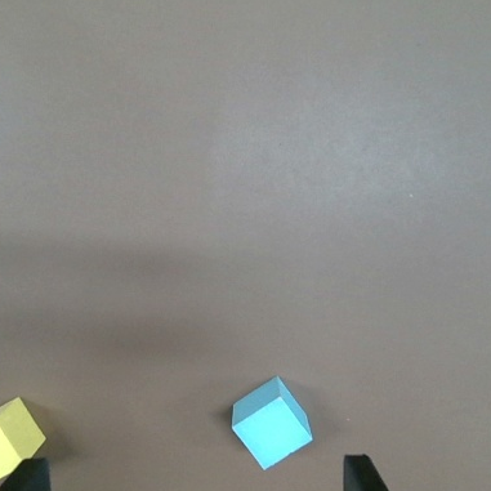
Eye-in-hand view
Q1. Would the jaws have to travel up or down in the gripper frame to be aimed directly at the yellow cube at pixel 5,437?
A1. down

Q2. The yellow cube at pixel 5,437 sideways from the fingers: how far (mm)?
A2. left 222

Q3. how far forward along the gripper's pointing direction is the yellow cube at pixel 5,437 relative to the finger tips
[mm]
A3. 342

